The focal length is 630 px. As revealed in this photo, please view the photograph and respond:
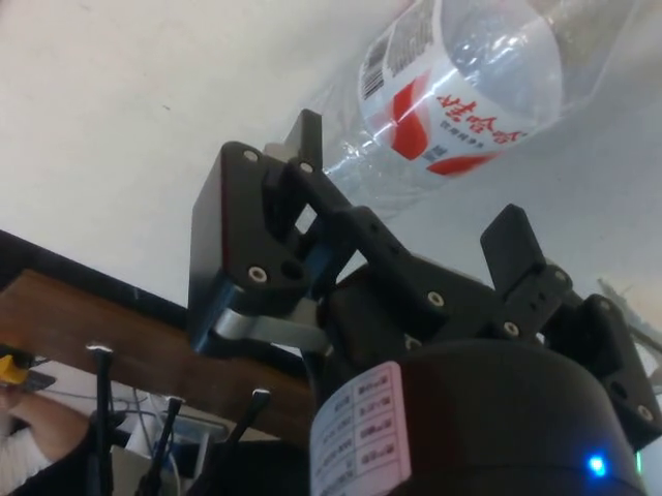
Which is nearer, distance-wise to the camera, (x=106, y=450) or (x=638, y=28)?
(x=638, y=28)

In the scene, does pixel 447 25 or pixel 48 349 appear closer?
pixel 447 25

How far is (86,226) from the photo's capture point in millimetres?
510

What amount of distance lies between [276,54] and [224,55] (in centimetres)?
2.7

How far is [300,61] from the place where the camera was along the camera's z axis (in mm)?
304

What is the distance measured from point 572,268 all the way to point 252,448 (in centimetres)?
117.7

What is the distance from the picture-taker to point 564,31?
207mm

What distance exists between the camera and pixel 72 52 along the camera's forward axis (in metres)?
0.329

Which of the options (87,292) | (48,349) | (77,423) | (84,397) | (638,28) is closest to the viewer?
(638,28)

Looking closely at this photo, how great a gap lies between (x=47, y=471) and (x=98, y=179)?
1.535 metres

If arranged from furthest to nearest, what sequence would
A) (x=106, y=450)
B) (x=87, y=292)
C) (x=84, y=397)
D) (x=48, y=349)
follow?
(x=84, y=397) > (x=48, y=349) > (x=106, y=450) > (x=87, y=292)

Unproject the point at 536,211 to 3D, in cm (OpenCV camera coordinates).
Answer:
(12.1, -2.9, 37.7)

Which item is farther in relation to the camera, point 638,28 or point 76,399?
point 76,399

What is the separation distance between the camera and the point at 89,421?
1693 mm

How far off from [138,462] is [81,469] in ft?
1.802

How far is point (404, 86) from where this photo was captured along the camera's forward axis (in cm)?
23.0

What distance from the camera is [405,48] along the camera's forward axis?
23.1 centimetres

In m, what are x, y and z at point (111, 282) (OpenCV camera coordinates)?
(-0.267, 0.028, 0.762)

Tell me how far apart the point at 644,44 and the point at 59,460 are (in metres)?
1.779

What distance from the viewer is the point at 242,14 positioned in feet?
0.936

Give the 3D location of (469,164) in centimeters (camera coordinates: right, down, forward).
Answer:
(5.5, -3.8, 25.5)

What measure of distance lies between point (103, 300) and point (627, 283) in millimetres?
603

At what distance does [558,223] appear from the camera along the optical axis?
383mm
